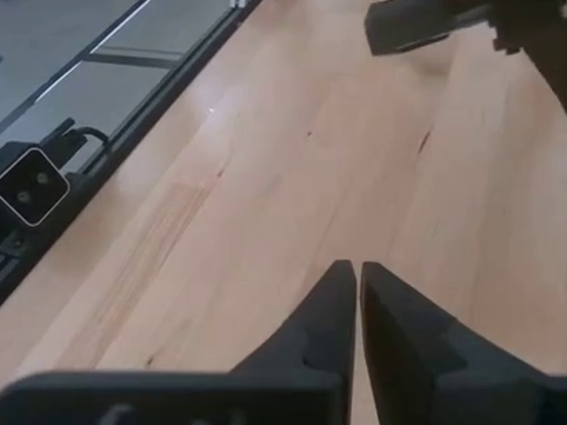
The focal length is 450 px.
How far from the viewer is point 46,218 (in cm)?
32.9

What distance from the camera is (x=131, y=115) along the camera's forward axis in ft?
1.358

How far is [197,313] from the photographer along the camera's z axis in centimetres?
26.7

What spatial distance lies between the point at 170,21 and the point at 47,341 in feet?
8.198

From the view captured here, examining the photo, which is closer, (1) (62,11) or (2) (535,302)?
(2) (535,302)

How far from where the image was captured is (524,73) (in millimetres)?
355

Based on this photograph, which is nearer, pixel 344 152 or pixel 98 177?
pixel 344 152

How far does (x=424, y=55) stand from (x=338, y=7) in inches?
5.43

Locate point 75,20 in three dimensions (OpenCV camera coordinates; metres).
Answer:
(-1.217, -1.128, 2.730)

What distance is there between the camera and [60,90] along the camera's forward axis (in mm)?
2201

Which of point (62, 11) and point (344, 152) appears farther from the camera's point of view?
point (62, 11)

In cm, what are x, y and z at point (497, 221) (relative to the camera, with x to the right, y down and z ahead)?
(13.1, 0.5, 26.7)

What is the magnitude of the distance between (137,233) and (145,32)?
2.405 meters

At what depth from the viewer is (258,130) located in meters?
0.372

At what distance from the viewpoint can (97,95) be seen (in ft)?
6.889

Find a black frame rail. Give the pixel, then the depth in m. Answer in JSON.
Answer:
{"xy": [131, 61], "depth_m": 2.256}

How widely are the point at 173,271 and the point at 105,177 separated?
0.401 feet

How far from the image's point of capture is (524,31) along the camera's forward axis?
0.168 m
